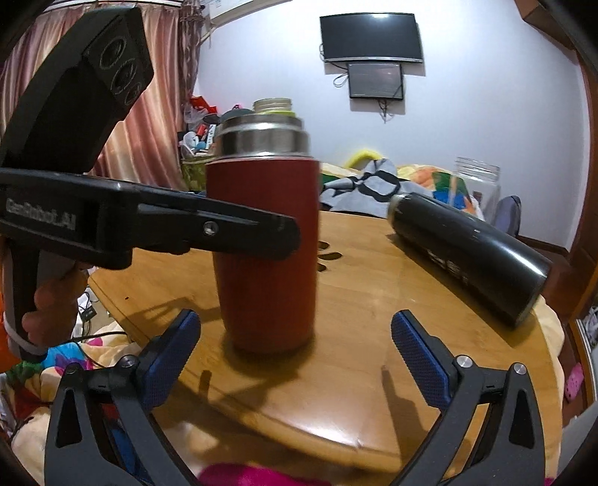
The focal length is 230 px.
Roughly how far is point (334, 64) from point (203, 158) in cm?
128.3

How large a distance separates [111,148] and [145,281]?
5.693 ft

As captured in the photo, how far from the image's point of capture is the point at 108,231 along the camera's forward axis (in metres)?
0.04

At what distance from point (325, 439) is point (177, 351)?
0.08 meters

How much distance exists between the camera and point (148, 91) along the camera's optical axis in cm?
128.0

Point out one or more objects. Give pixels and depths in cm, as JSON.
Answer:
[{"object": "cup", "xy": [267, 299], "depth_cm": 10.9}]

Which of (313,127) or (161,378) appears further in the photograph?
(313,127)

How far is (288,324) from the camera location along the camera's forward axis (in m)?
0.12

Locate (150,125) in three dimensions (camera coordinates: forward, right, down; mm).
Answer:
(1395, -1146, -979)

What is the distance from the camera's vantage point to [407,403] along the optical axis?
9.5 cm

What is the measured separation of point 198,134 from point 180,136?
0.597 feet

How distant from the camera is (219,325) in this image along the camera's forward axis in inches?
6.29

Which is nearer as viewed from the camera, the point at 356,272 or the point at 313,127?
the point at 356,272

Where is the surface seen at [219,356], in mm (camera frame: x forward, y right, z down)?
(134, -48, 70)

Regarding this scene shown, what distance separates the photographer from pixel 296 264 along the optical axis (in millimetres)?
107

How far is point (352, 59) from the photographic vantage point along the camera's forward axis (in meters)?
1.21

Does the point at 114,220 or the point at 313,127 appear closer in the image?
the point at 114,220

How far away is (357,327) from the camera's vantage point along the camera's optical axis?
152mm
